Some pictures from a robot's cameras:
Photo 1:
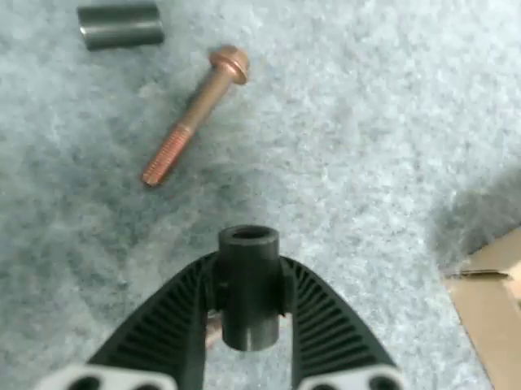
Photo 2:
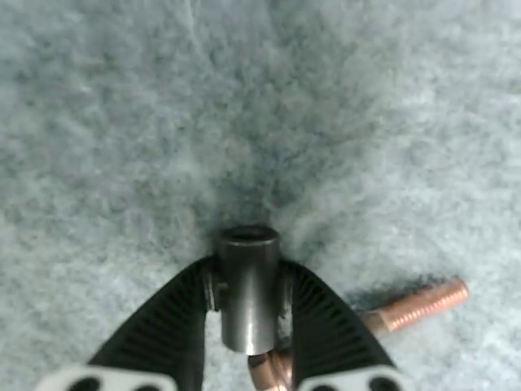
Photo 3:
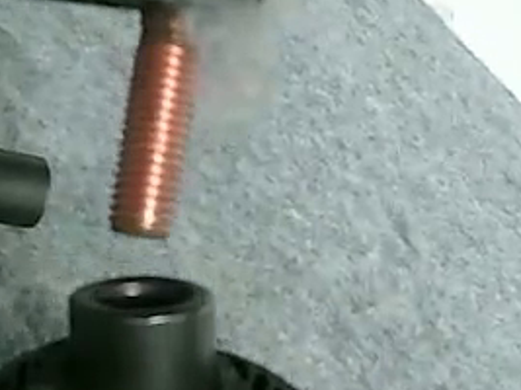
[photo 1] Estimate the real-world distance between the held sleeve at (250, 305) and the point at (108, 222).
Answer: 2.9 inches
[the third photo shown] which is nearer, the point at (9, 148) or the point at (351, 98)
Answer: The point at (9, 148)
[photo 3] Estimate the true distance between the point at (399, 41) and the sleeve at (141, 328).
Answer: 12.1 inches
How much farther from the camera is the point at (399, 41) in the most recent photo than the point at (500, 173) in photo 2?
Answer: 11.1 inches
